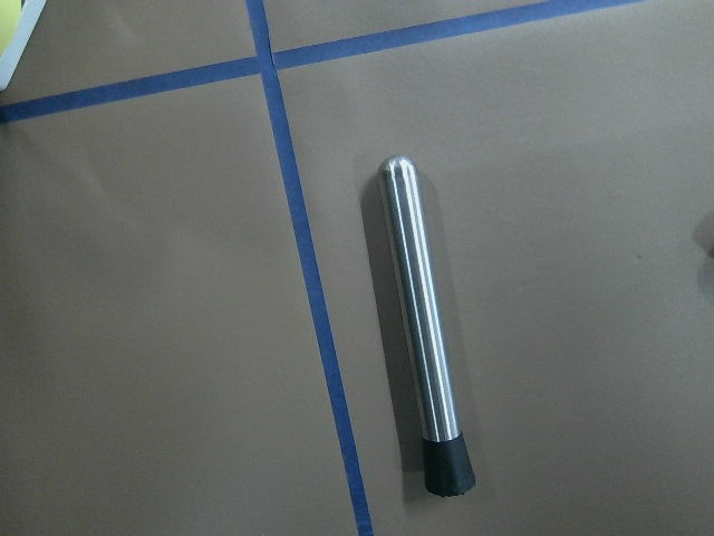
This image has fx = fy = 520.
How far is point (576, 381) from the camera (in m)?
0.34
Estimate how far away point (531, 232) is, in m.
0.33
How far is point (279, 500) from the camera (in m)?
0.34
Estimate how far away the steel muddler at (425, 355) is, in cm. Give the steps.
Actual span: about 20.8 cm
Endpoints: (388, 160), (453, 495)
Span in pixels = sqrt((453 - 388)^2 + (495 - 160)^2) = 341 px
Distance from the camera = focal length * actual span / span in pixels = 520 * 20.8 / 341 = 31.7 cm
